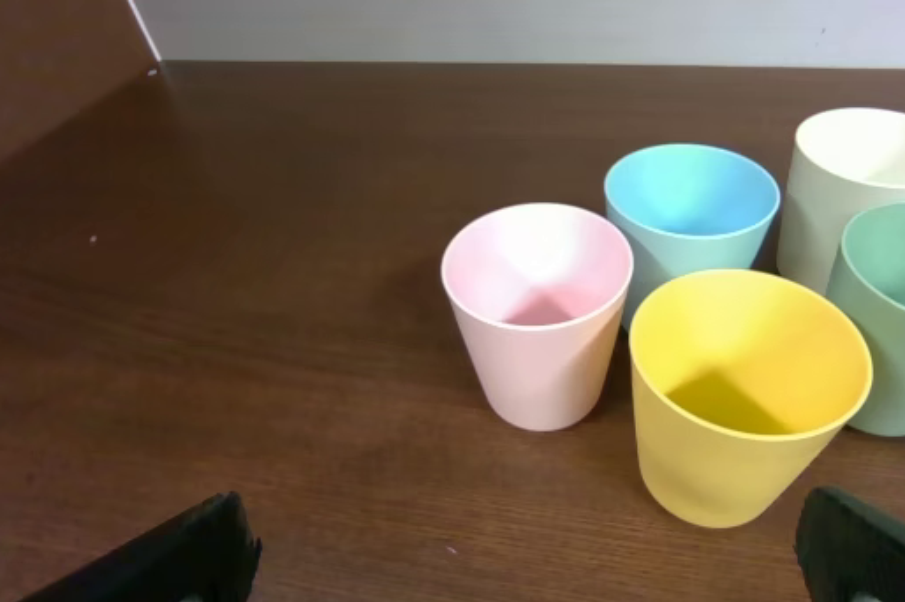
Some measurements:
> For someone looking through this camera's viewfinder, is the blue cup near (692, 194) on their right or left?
Right
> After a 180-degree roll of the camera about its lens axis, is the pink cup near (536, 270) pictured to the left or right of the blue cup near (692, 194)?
Right
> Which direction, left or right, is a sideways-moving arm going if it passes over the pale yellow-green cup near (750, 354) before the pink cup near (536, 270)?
Left
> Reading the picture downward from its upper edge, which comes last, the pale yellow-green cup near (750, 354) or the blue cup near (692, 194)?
The pale yellow-green cup
